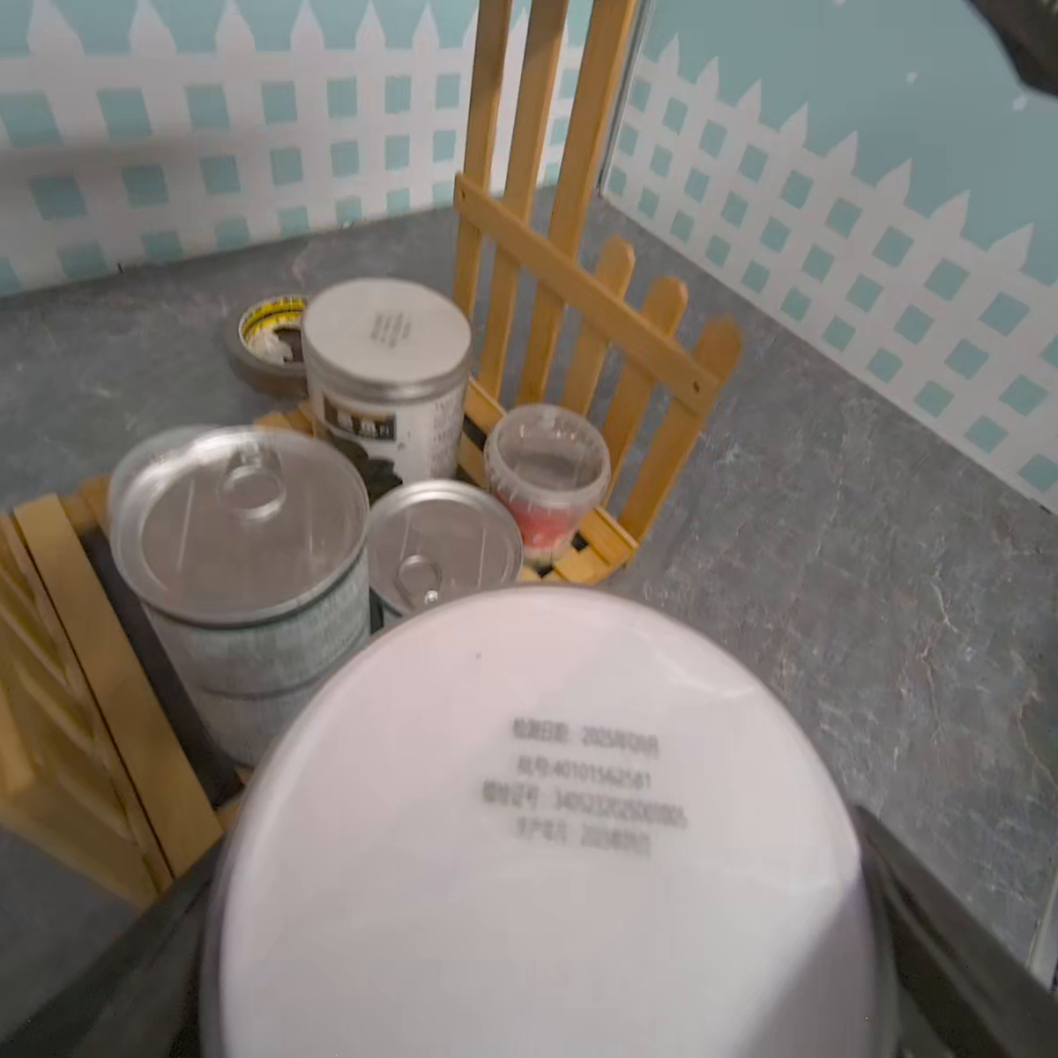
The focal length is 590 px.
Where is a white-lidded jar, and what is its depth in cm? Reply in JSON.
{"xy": [386, 336], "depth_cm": 29.5}
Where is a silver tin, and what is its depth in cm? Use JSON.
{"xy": [444, 548], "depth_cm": 27.3}
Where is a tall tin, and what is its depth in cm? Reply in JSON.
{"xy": [239, 512], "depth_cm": 19.2}
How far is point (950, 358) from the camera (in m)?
0.61
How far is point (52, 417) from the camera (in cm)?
36.9
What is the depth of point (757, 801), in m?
0.08
